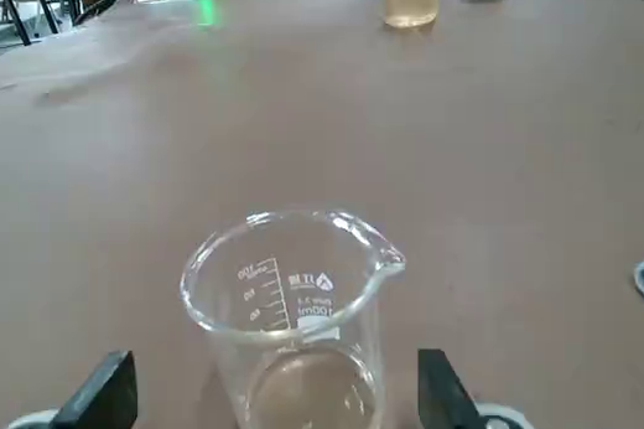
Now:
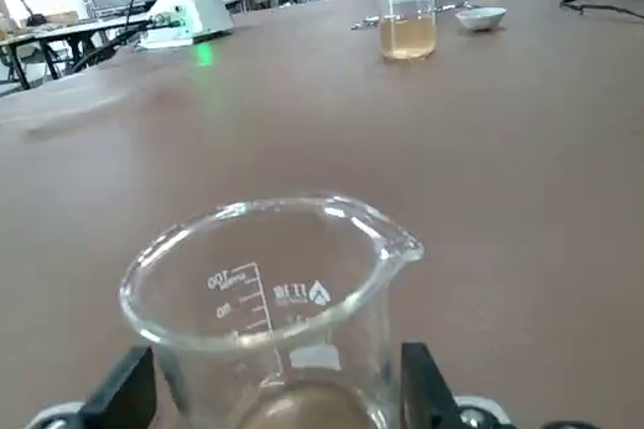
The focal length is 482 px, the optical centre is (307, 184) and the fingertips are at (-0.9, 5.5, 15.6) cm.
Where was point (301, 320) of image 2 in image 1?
[309, 302]
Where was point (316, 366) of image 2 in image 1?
[321, 338]
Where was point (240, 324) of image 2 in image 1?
[262, 304]
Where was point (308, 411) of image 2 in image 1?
[314, 369]
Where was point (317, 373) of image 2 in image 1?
[322, 343]
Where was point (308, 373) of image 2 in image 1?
[315, 344]
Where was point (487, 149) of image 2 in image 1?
[478, 133]
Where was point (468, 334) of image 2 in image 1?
[452, 312]
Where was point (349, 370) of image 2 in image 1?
[347, 339]
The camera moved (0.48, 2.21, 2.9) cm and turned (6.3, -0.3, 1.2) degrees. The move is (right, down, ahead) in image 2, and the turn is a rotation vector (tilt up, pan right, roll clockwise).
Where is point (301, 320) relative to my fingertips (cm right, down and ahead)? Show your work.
Same point in image 1: (309, 302)
Lens distortion: small
Corrected for the turn = (309, 302) rotated by (-6.3, 0.3, -1.2) degrees = (315, 360)
Disparity in y = 360 - 320 = 40 px
Pixels from centre = 360 - 184 = 176 px
Depth = (focal length * move down - pixels from centre * move ahead) / disparity = (482 * 2.21 - 176 * 2.9) / 40 = (1065.22 - 510.4) / 40 = 554.82 / 40 = 13.9 cm
Right of the camera = (x - centre x) * depth / focal length = (301 - 307) * 13.9 / 482 = -0.2 cm
Down from the camera = (y - centre y) * depth / focal length = (320 - 184) * 13.9 / 482 = 3.9 cm
From the fingertips = (right, down, depth) - fingertips = (-0.2, 3.9, 13.9) - (-0.9, 5.5, 15.6) = (0.7, -1.6, -1.7) cm
Between the fingers? maybe
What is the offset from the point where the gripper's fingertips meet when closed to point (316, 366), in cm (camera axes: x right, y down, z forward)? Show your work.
Same point in image 1: (321, 338)
Lens distortion: small
Corrected for the turn = (321, 338) rotated by (-6.3, 0.3, -1.2) degrees = (328, 398)
Disparity in y = 398 - 366 = 32 px
Pixels from centre = 398 - 184 = 214 px
Depth = (focal length * move down - pixels from centre * move ahead) / disparity = (482 * 2.21 - 214 * 2.9) / 32 = (1065.22 - 620.6) / 32 = 444.62 / 32 = 13.9 cm
Right of the camera = (x - centre x) * depth / focal length = (316 - 307) * 13.9 / 482 = 0.3 cm
Down from the camera = (y - centre y) * depth / focal length = (366 - 184) * 13.9 / 482 = 5.2 cm
From the fingertips = (right, down, depth) - fingertips = (0.3, 5.2, 13.9) - (-0.9, 5.5, 15.6) = (1.2, -0.3, -1.7) cm
Between the fingers? yes
